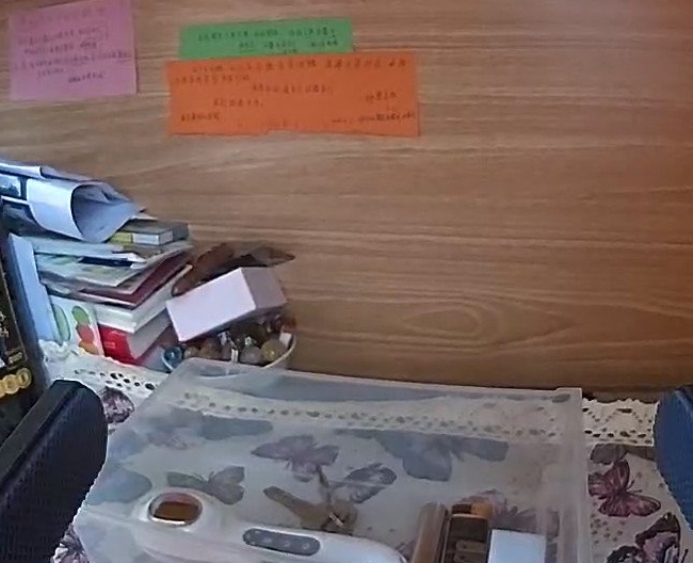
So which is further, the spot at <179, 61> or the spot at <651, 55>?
spot at <179, 61>
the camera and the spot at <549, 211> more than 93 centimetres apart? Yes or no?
no
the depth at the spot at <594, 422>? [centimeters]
43.6
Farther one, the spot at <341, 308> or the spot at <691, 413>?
spot at <341, 308>
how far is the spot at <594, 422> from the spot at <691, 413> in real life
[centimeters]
36.8
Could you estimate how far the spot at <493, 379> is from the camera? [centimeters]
53.3
